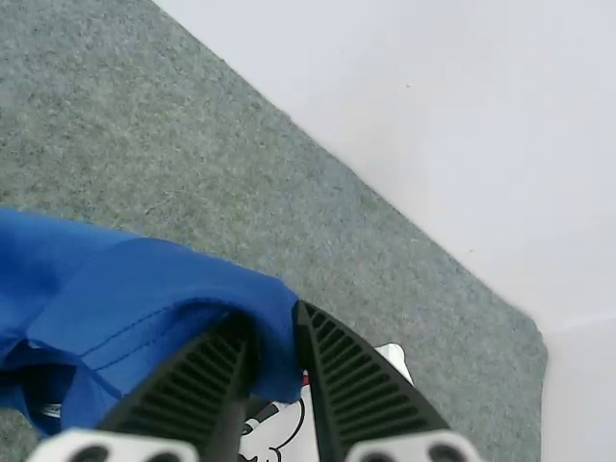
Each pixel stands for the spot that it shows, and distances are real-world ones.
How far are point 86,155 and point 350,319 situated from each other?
292 millimetres

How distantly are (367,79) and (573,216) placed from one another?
0.288 meters

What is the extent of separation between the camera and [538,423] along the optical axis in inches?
22.40

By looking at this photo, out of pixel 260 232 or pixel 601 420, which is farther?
pixel 601 420

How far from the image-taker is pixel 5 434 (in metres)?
0.263

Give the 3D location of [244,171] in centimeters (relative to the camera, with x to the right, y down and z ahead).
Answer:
(-7.6, -6.3, 45.6)

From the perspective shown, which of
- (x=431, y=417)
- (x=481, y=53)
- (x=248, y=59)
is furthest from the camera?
(x=248, y=59)

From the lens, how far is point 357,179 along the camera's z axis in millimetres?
558

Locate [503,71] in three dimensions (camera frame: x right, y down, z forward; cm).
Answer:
(17.8, -15.3, 41.6)

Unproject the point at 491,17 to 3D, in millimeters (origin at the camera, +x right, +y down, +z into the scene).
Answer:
(155, -190, 386)

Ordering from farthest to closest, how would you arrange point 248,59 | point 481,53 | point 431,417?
point 248,59 → point 481,53 → point 431,417

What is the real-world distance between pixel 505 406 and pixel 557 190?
27.3 centimetres

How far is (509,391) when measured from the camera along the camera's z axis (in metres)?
0.560

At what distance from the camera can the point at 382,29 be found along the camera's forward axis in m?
0.423

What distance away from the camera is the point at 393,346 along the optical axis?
1.199 feet

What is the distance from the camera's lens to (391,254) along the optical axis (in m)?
0.538

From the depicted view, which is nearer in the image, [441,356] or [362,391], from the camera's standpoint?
[362,391]

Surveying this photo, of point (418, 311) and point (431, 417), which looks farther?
point (418, 311)

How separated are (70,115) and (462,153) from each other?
15.55 inches

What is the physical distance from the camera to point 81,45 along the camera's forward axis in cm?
40.1

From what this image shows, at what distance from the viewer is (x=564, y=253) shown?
551mm

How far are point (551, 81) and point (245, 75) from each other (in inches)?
12.69

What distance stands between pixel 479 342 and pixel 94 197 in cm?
47.8
